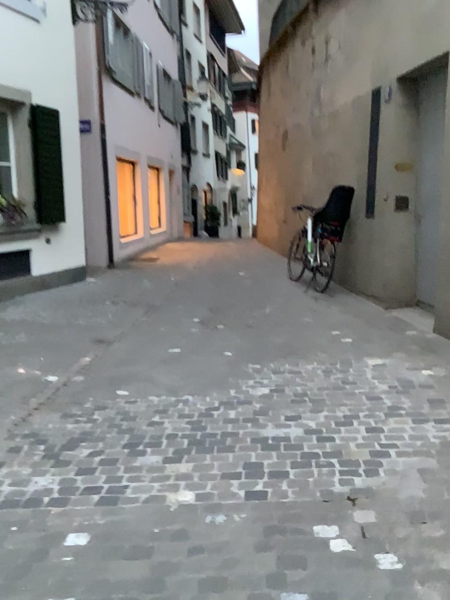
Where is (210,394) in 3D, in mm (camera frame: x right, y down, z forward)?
(-96, 613, 4485)

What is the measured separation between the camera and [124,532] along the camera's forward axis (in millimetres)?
2752

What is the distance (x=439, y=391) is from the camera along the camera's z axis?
4354 millimetres

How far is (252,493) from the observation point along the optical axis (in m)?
3.03

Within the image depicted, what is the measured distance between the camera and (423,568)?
2.37m

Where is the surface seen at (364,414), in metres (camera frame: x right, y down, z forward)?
(0.80, 0.66, 4.00)

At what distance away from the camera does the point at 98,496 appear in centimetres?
310

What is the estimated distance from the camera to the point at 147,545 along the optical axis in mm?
2641

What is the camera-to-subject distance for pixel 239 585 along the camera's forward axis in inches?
92.0

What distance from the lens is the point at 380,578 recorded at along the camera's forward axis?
233cm

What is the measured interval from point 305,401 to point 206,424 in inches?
26.6

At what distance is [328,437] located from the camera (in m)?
3.67

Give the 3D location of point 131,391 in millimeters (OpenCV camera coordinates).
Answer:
(-619, 607, 4607)
